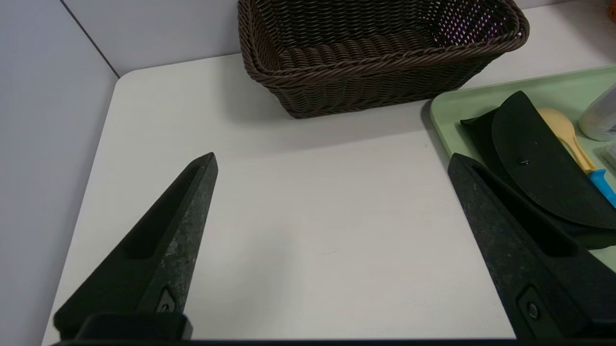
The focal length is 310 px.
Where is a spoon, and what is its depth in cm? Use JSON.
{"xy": [559, 123], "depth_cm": 33.8}
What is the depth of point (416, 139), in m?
0.37
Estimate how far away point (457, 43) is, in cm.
40.3
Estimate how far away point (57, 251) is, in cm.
32.9
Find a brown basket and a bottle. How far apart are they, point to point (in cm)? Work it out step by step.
Brown basket: pixel (321, 49), depth ≈ 45.2 cm
Bottle: pixel (597, 120), depth ≈ 32.1 cm
Difference across the image ≈ 30.8 cm
Depth difference = 45.2 - 32.1 = 13.1 cm
Distance = sqrt(difference across the image^2 + depth difference^2) = sqrt(30.8^2 + 13.1^2) = 33.5 cm
